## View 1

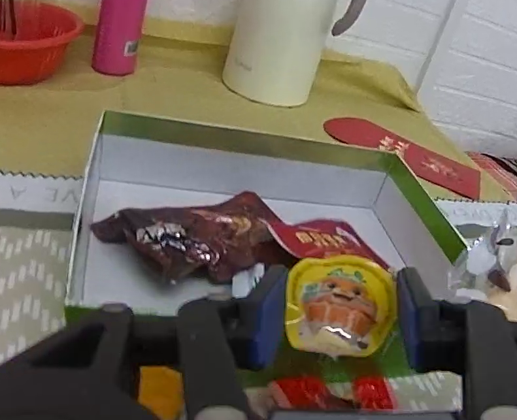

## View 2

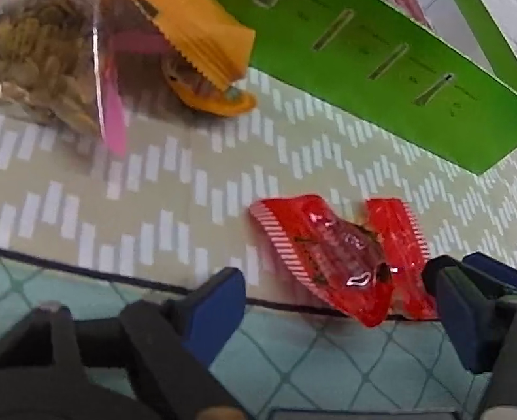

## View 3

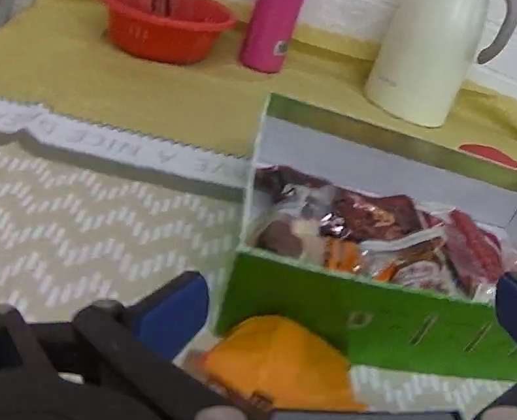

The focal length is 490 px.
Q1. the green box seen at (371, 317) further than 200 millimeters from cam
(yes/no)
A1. Yes.

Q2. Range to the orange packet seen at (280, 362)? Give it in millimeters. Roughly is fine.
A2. 204

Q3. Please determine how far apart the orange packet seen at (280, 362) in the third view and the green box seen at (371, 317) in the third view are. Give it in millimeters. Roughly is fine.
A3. 68

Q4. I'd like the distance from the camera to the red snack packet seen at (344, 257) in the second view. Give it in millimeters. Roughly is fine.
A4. 188

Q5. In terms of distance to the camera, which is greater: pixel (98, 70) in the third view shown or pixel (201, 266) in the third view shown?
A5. pixel (98, 70) in the third view shown

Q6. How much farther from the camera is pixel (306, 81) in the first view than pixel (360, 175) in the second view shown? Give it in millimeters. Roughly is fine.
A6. 420

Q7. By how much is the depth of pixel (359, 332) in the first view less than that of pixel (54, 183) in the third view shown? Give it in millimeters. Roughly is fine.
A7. 188

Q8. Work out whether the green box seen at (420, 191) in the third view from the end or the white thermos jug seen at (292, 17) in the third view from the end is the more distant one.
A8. white thermos jug

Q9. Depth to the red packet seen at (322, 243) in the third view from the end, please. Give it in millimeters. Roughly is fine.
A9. 358

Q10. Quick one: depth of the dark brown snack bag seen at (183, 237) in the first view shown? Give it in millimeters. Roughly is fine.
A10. 352

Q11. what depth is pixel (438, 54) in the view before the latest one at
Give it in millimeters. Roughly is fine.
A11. 232

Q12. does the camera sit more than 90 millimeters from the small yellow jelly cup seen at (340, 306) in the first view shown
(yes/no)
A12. Yes.

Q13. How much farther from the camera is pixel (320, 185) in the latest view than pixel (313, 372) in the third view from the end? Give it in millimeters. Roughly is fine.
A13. 123

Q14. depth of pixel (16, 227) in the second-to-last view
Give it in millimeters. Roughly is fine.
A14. 137

